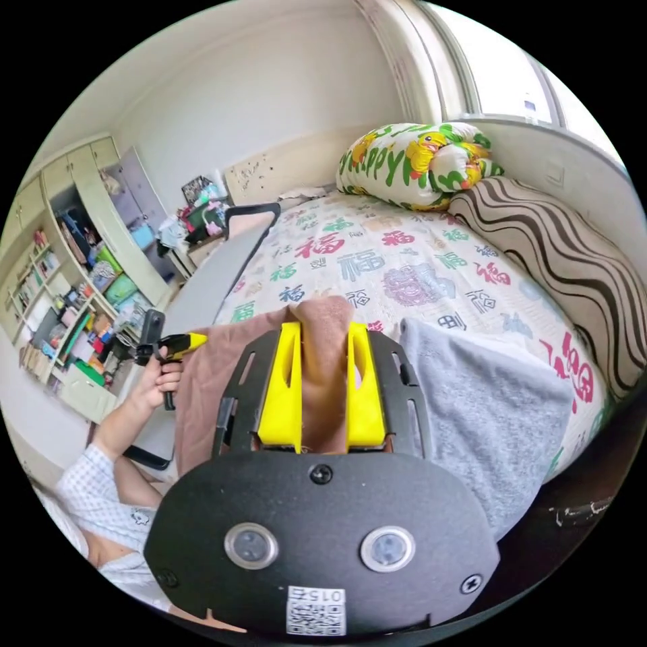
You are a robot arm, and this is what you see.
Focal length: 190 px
From where the picture was taken, the point at [418, 301] is about 424mm away.
The point at [195, 257] is at a depth of 1729mm.
When the point at [199, 204] and the point at [475, 224] are compared by distance to the camera, the closer is the point at [475, 224].
The point at [439, 251] and the point at [199, 204] are 2207mm apart.
The point at [439, 309] is at a depth of 388mm.
From the viewpoint of this photo, the point at [176, 317] is 743mm away.
The point at [439, 309] and the point at [418, 301] are 57mm apart.
